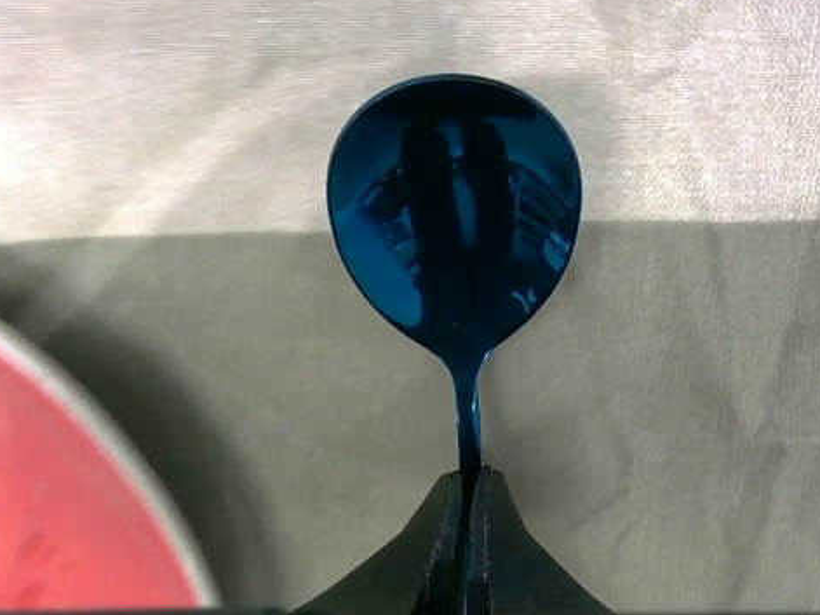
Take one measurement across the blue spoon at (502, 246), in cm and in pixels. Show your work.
Actual span ≈ 3.9 cm
Opposite edges: (381, 314), (580, 203)
Span in the image = √((580 − 381)² + (314 − 203)²) = 228 px
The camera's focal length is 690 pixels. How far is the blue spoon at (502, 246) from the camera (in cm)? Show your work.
Distance = focal length × actual span / span in the image = 690 × 3.9 / 228 = 11.8 cm
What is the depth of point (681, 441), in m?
0.151
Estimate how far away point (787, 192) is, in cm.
12.8
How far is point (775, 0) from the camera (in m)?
0.116
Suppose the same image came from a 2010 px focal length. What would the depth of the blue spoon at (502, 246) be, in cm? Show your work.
Distance = focal length × actual span / span in the image = 2010 × 3.9 / 228 = 34.4 cm
